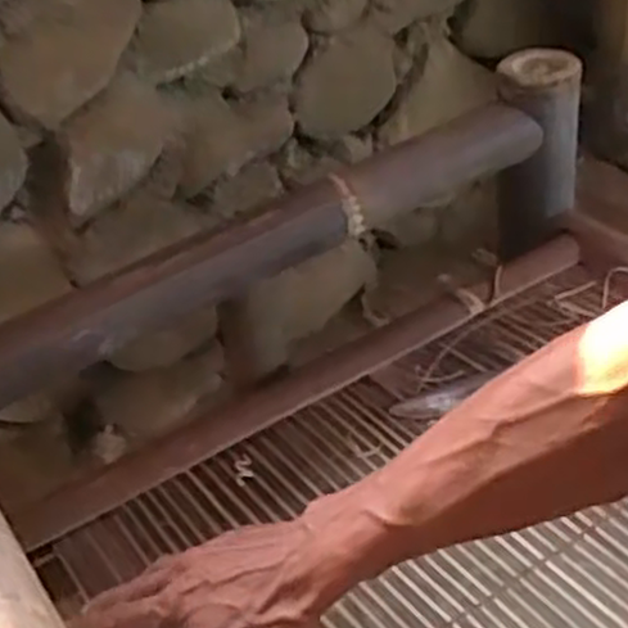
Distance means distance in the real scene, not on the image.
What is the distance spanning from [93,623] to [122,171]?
2.054 ft

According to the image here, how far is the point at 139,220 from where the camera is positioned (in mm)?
1113

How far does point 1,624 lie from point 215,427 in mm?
436

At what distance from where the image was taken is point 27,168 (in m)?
1.032

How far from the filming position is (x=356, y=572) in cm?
48.6

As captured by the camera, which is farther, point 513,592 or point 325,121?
point 325,121

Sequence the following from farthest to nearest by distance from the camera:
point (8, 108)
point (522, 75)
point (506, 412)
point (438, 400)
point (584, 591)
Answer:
point (8, 108) → point (522, 75) → point (438, 400) → point (584, 591) → point (506, 412)

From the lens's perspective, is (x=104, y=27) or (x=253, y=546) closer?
(x=253, y=546)

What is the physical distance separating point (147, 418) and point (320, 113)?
47.2 centimetres

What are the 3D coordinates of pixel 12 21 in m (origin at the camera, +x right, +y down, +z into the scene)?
(-0.309, -0.299, 0.964)

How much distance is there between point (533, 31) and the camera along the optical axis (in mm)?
1394

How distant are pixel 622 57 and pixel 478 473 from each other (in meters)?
0.952

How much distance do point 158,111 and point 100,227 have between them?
15.0 cm

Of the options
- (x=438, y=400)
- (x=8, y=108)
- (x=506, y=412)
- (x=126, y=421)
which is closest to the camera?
(x=506, y=412)

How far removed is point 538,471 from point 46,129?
2.498 ft

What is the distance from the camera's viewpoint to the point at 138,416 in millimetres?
1241

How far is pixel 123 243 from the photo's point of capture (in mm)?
1115

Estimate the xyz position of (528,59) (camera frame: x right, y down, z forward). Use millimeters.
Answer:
(199, -236, 874)

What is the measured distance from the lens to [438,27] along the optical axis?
1310 millimetres

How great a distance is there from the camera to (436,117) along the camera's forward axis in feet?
4.352

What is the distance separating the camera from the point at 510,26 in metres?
1.370

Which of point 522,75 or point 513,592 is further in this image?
point 522,75

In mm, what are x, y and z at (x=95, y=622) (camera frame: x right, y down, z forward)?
(-129, 182, 552)
